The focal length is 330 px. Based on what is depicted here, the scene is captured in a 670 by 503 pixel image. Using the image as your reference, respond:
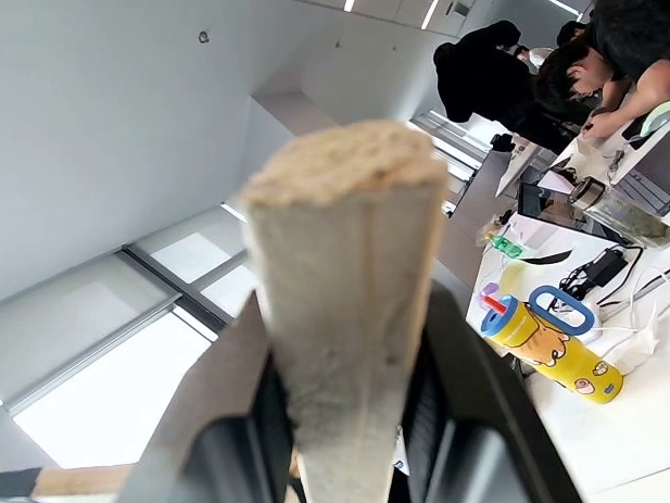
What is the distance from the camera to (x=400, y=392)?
0.211 ft

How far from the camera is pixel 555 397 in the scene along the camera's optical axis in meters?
0.619

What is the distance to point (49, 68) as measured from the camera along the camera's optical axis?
4.666 ft

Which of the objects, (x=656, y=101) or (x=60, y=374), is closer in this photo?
(x=656, y=101)

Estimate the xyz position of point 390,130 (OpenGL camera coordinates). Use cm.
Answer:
(1.1, 2.3, -6.4)

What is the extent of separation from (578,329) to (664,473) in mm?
213

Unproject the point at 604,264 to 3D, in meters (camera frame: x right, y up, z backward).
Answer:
(0.590, -0.029, -0.715)

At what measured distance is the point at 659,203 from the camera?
699mm

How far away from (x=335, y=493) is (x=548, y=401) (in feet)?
2.364

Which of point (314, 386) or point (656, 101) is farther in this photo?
point (656, 101)

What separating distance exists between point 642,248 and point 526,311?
0.366 m

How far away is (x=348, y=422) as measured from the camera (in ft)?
0.226

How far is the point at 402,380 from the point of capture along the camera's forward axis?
0.206ft

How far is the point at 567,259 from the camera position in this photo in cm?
95.0

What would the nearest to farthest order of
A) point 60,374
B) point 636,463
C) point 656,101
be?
point 636,463 < point 656,101 < point 60,374

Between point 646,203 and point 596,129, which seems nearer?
point 646,203

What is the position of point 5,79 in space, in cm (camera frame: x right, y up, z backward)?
(-128.5, 66.9, -131.5)

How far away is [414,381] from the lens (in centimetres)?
6.5

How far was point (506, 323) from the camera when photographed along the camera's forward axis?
52.2cm

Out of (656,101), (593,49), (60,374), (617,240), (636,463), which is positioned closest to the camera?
(636,463)

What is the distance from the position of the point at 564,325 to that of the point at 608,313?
195 millimetres

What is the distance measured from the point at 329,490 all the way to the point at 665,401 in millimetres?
559
